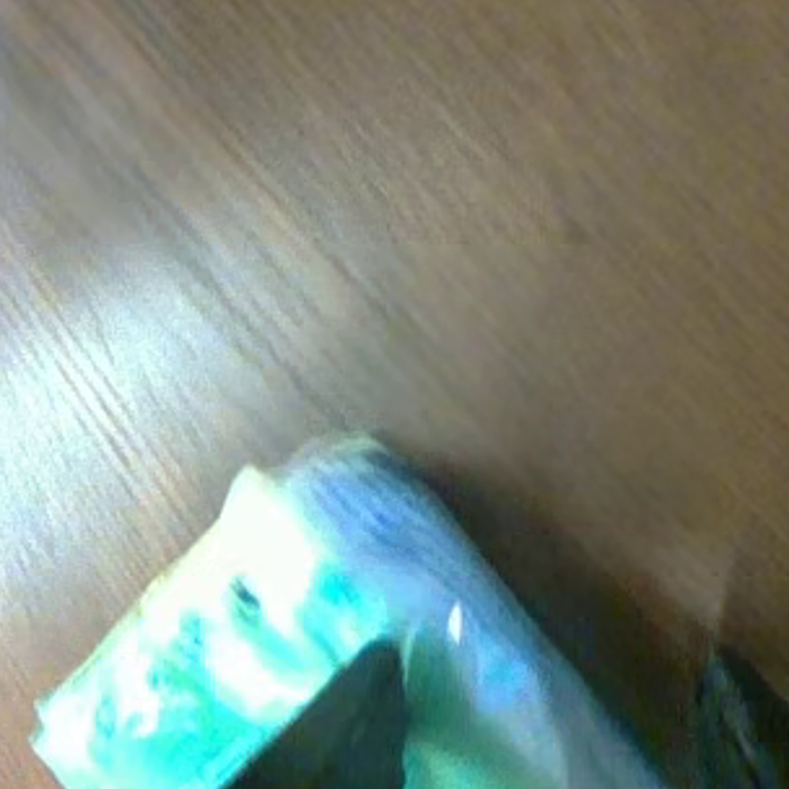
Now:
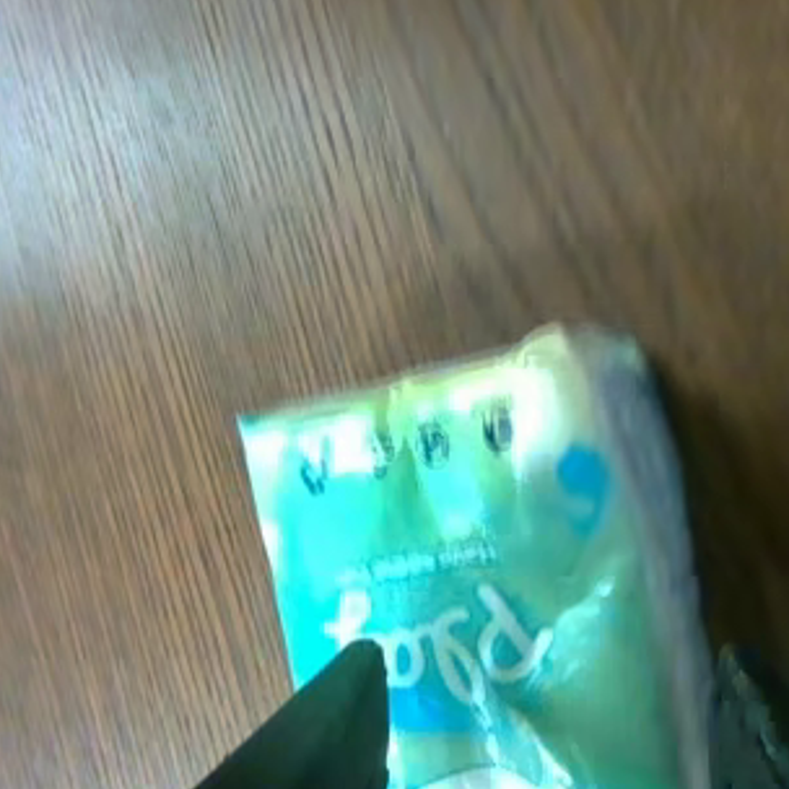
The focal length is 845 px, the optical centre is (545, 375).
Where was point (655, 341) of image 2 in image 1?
[468, 503]
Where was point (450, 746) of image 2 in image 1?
out of view
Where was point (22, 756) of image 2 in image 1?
out of view
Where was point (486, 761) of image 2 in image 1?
out of view
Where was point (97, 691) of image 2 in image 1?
out of view
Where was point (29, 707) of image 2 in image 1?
out of view
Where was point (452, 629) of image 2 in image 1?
out of view
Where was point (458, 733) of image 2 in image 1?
out of view
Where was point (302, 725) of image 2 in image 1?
on the gripper
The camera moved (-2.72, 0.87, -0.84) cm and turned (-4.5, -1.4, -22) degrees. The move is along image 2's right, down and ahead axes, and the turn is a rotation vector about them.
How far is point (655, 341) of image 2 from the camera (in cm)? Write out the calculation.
Match in image 1: (468, 503)
Lens distortion: small
With the camera's turn undone = (468, 503) rotated by (4.5, 1.4, 22) degrees = (459, 403)
Disparity in x = 459 - 655 = -196 px
Pixels from centre = 459 - 545 = -86 px
Depth = (focal length × move right - pixels from centre × move ahead) / disparity = (845 × (-2.72) - (-86) × (-0.84)) / (-196) = (-2298.4 - 72.24) / (-196) = -2370.64 / (-196) = 12.1 cm
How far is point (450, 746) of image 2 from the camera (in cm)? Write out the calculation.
Match in image 1: out of view, so can't triangulate
Depth ≈ 9.3 cm
